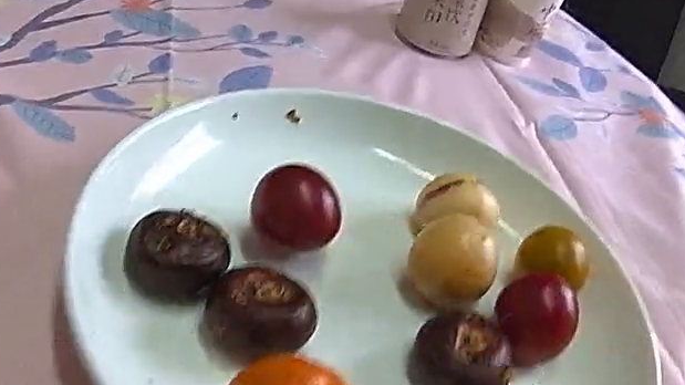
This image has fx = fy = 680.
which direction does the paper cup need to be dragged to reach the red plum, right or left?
left

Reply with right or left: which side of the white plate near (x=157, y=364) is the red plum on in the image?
right

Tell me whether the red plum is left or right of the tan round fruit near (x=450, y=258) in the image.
left

